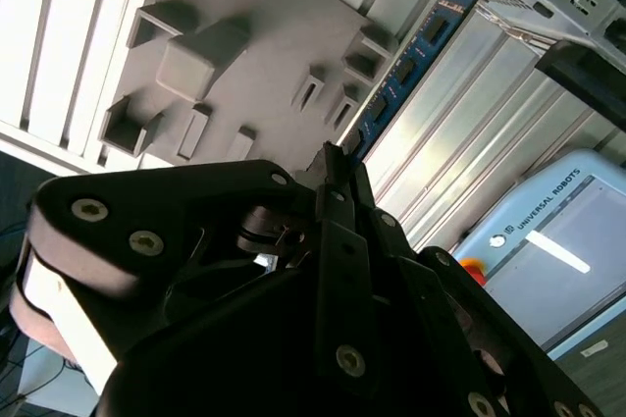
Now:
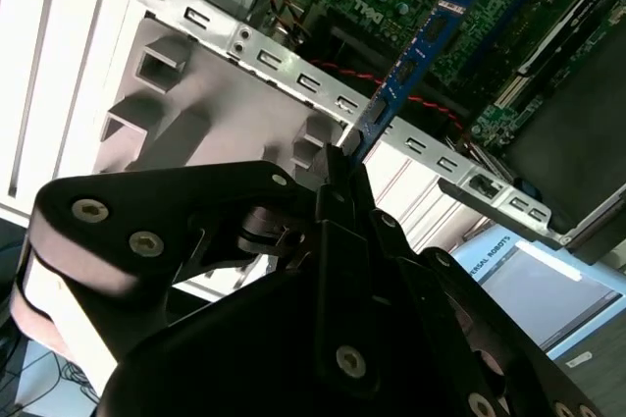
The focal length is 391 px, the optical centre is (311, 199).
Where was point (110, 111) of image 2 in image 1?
[141, 9]
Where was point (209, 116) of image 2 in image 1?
[250, 26]
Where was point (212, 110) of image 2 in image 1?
[254, 19]
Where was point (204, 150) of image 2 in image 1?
[242, 66]
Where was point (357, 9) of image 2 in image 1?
out of view
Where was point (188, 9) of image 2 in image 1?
out of view
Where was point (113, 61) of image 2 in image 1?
out of view
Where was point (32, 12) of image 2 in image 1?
out of view
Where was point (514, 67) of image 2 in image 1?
out of view
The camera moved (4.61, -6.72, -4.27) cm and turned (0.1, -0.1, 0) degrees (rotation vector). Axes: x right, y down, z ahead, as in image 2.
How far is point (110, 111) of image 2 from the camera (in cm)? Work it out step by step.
In image 1: (141, 9)
Lens distortion: small
Corrected for the turn = (141, 9) rotated by (-0.1, 0.1, 0) degrees = (142, 10)
Parallax in y = 10 - 111 = -101 px
Pixels from centre = 10 - 199 = -189 px
Depth = (focal length * move down - pixels from centre * move ahead) / parallax = (391 * (-6.72) - (-189) * (-4.27)) / (-101) = (-2627.52 - 807.03) / (-101) = -3434.55 / (-101) = 34.0 cm
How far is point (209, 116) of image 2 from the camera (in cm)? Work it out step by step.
In image 1: (250, 26)
Lens distortion: small
Corrected for the turn = (250, 26) rotated by (-0.1, 0.1, 0) degrees = (251, 27)
Parallax in y = 27 - 116 = -89 px
Pixels from centre = 27 - 199 = -172 px
Depth = (focal length * move down - pixels from centre * move ahead) / parallax = (391 * (-6.72) - (-172) * (-4.27)) / (-89) = (-2627.52 - 734.44) / (-89) = -3361.96 / (-89) = 37.8 cm
